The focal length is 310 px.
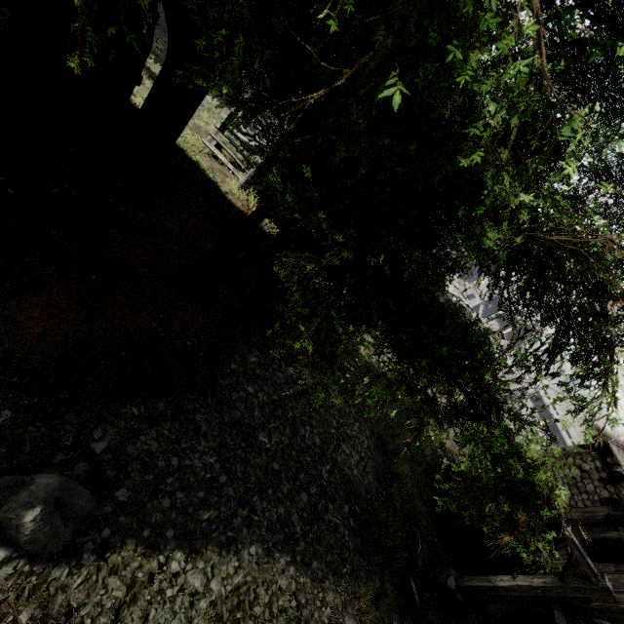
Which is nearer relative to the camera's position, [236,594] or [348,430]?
[236,594]

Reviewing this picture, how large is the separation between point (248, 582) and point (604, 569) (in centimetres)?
947

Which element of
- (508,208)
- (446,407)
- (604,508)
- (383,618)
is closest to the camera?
(508,208)

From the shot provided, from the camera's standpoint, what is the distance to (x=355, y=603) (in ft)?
23.3

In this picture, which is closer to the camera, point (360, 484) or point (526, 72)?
point (526, 72)

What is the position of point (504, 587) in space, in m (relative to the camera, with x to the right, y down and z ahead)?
(5.04, 7.21, 8.17)

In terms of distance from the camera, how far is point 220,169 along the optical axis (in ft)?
46.1

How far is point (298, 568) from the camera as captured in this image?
21.5ft

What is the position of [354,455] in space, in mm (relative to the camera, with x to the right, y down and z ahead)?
(1352, 4584, 9945)

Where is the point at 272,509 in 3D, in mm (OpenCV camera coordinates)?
(-863, 4316, 6820)

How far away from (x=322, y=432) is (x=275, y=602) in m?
4.11

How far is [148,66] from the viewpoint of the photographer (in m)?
14.4

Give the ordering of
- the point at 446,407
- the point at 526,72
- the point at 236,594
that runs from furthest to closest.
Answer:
the point at 236,594
the point at 446,407
the point at 526,72

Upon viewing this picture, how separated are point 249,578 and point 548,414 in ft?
151

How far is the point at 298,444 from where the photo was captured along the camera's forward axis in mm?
8445

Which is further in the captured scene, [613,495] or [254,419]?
[613,495]

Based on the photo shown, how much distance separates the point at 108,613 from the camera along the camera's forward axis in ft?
14.0

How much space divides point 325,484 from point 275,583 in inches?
104

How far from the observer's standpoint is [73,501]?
425 cm

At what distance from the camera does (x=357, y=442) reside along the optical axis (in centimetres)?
1045

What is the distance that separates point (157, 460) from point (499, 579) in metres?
9.42

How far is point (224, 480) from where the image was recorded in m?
6.39

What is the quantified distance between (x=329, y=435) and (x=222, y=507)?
417 centimetres
